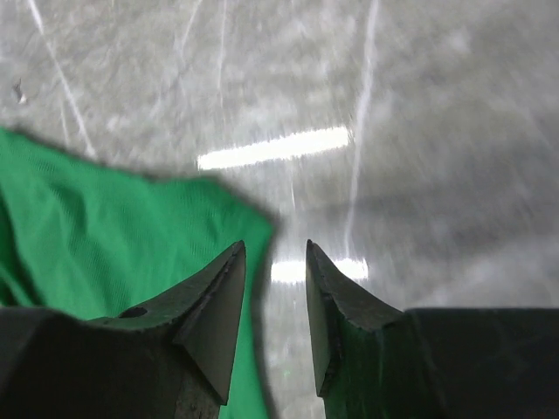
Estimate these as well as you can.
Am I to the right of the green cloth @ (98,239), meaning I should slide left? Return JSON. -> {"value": true}
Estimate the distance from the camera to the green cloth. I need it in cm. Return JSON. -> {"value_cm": 24.0}
